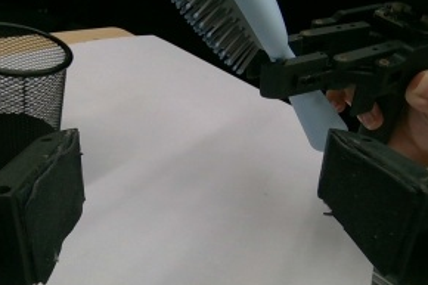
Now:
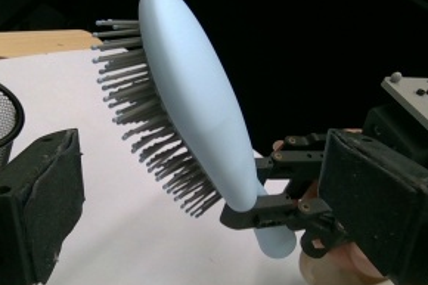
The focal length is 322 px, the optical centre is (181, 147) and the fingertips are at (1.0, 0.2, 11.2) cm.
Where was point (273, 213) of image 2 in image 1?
[310, 68]
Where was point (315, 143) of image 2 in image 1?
[342, 18]
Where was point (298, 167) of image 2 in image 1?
[330, 44]
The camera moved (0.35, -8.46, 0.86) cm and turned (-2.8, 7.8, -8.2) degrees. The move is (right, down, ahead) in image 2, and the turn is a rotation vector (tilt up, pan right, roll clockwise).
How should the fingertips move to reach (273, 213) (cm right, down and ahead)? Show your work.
In image 1: (310, 68)
Lens distortion: small
With the camera's turn undone = (310, 68) rotated by (2.8, -7.8, 8.2) degrees = (273, 71)
Parallax in y = 71 - 213 = -142 px
Pixels from centre = 71 - 147 = -76 px
Depth = (focal length × move down - pixels from centre × move ahead) / parallax = (322 × (-8.46) - (-76) × 0.86) / (-142) = (-2724.12 - (-65.36)) / (-142) = -2658.76 / (-142) = 18.7 cm
Right of the camera = (x - centre x) × depth / focal length = (273 - 181) × 18.7 / 322 = 5.3 cm
Down from the camera = (y - centre y) × depth / focal length = (213 - 147) × 18.7 / 322 = 3.8 cm
Offset = (right, down, depth) - fingertips = (5.3, 3.8, 18.7) - (1.0, 0.2, 11.2) = (4.3, 3.6, 7.5) cm
Between the fingers? no
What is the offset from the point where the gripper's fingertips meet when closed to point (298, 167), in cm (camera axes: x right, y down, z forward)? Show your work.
In image 1: (330, 44)
Lens distortion: small
With the camera's turn undone = (330, 44) rotated by (2.8, -7.8, 8.2) degrees = (295, 51)
Parallax in y = 51 - 167 = -116 px
Pixels from centre = 51 - 147 = -96 px
Depth = (focal length × move down - pixels from centre × move ahead) / parallax = (322 × (-8.46) - (-96) × 0.86) / (-116) = (-2724.12 - (-82.56)) / (-116) = -2641.56 / (-116) = 22.8 cm
Right of the camera = (x - centre x) × depth / focal length = (298 - 181) × 22.8 / 322 = 8.3 cm
Down from the camera = (y - centre y) × depth / focal length = (167 - 147) × 22.8 / 322 = 1.4 cm
Offset = (right, down, depth) - fingertips = (8.3, 1.4, 22.8) - (1.0, 0.2, 11.2) = (7.3, 1.2, 11.6) cm
Between the fingers? no
